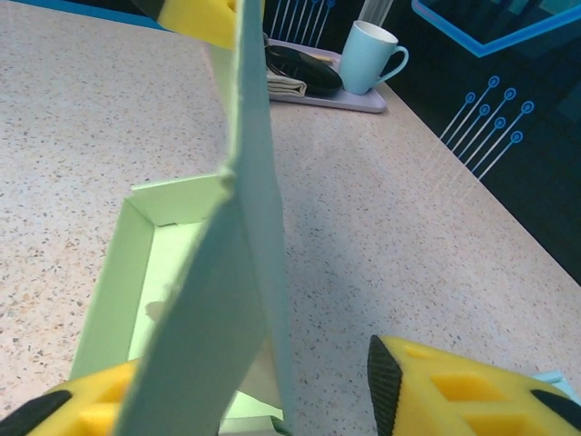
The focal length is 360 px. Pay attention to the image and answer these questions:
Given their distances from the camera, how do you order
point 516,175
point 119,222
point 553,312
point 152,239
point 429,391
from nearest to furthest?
point 429,391 → point 119,222 → point 152,239 → point 553,312 → point 516,175

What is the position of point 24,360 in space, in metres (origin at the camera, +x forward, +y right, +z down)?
(0.213, -0.162, 0.084)

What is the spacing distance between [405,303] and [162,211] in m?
0.238

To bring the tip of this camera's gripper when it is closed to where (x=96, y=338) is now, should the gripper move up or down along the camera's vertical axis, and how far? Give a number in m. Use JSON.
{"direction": "down", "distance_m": 0.028}

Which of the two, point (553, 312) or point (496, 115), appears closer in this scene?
point (553, 312)

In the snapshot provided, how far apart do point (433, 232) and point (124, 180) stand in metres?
0.354

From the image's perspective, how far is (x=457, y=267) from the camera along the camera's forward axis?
40.8 centimetres

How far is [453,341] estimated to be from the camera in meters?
0.330

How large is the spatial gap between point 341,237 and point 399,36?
0.559 m

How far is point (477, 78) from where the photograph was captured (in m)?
0.581

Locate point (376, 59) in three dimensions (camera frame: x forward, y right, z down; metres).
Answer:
(0.599, 0.143, -0.275)

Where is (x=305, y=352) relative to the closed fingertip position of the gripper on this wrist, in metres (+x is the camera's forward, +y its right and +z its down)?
(0.183, 0.009, 0.067)

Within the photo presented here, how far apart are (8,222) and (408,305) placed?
349 mm

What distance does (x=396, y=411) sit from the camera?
0.070 metres

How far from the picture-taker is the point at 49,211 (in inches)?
11.39

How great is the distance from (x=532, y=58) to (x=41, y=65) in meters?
0.653

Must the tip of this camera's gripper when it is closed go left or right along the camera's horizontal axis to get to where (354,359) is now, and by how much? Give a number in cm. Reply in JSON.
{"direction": "right", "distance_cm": 4.9}

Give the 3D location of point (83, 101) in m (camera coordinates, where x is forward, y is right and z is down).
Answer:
(0.401, -0.237, -0.137)

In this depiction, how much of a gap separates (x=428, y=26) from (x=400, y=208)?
1.402ft

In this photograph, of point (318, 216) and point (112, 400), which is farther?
point (318, 216)

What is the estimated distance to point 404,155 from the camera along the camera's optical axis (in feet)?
1.829

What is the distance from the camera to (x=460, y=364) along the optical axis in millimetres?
71

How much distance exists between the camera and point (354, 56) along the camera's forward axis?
0.606m

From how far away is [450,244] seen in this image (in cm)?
43.3

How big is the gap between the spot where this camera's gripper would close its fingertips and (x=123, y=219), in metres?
0.180

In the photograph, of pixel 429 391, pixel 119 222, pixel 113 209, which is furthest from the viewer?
pixel 113 209

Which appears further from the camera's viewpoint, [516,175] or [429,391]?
[516,175]
